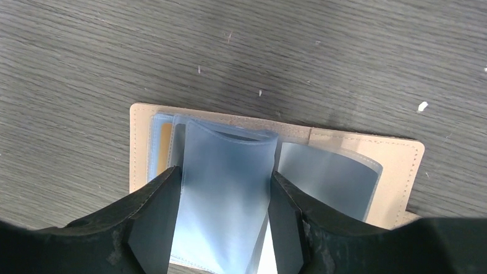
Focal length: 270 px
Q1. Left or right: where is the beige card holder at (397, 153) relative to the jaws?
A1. right

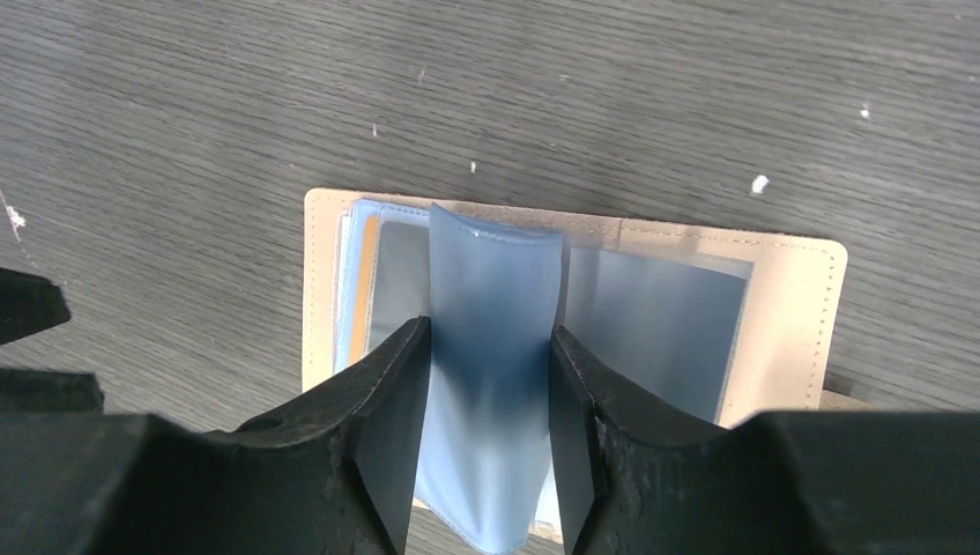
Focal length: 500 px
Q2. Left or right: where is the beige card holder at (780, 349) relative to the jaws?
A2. right

